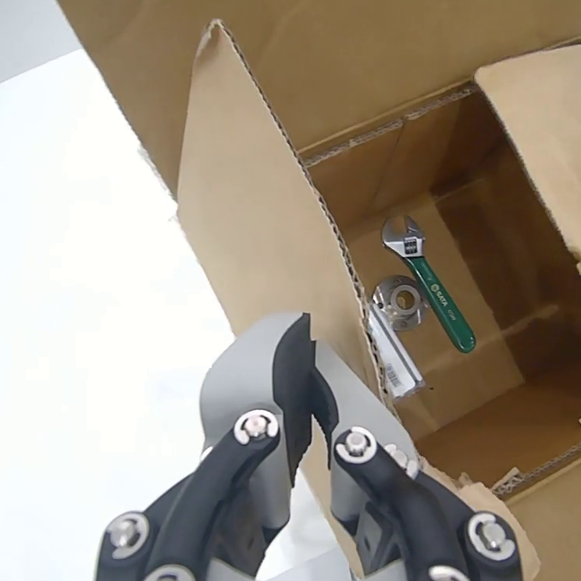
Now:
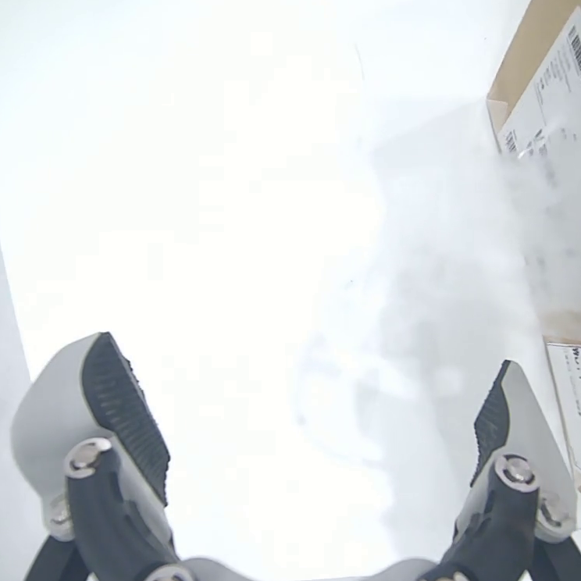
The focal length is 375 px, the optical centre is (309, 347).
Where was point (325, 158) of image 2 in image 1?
[142, 332]
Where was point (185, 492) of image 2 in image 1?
[83, 577]
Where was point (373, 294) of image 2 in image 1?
[187, 408]
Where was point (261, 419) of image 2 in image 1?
[129, 507]
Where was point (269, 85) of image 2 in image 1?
[99, 293]
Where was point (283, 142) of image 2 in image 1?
[114, 326]
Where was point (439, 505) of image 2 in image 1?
hidden
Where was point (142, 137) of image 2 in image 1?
[18, 334]
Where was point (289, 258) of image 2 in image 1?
[130, 396]
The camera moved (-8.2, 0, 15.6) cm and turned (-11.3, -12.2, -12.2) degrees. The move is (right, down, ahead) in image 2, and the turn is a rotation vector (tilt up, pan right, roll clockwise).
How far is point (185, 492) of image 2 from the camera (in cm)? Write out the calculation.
Same point in image 1: (83, 577)
Lens distortion: too large to triangulate
Depth ≈ 26.6 cm
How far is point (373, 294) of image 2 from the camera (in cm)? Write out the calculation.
Same point in image 1: (187, 408)
Lens distortion: small
Corrected for the turn = (187, 408) rotated by (11.3, 12.2, 12.2) degrees = (269, 315)
Disparity in x = 269 - 373 = -104 px
Pixels from centre = 269 - 309 = -40 px
Depth = (focal length × move right - pixels from centre × move ahead) / disparity = (375 × (-8.2) - (-40) × 15.6) / (-104) = (-3075 - (-624)) / (-104) = -2451 / (-104) = 23.6 cm
